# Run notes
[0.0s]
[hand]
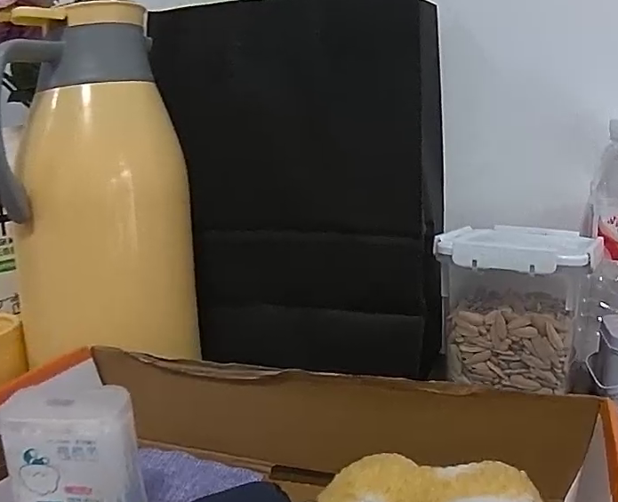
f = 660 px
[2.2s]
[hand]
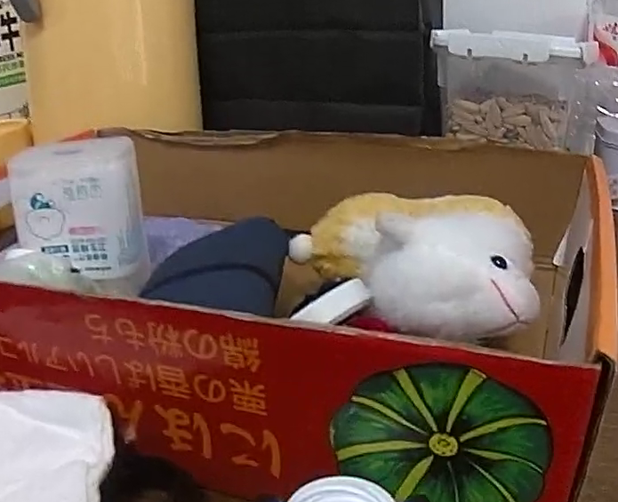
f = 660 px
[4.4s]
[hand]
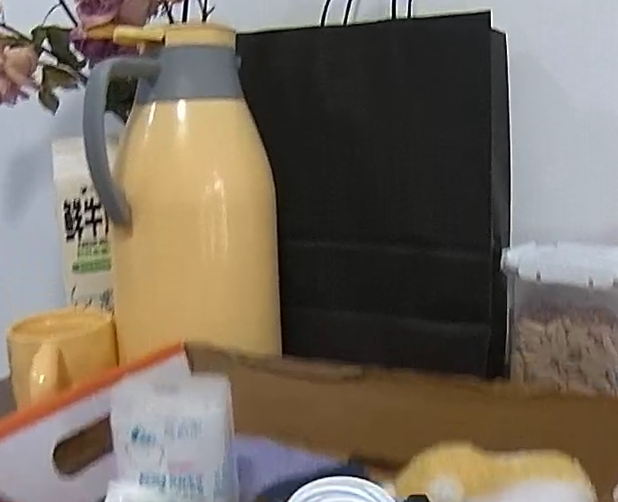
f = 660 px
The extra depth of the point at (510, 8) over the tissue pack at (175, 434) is 28 cm.
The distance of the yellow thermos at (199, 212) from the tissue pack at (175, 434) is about 21 cm.
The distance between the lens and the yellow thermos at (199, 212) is 49 cm.
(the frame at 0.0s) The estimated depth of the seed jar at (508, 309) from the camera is 47 cm.
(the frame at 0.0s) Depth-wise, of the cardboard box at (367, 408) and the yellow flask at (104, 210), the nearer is the cardboard box.
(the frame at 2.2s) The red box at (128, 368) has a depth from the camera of 19 cm.
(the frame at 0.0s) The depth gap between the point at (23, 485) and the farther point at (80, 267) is 16 cm.
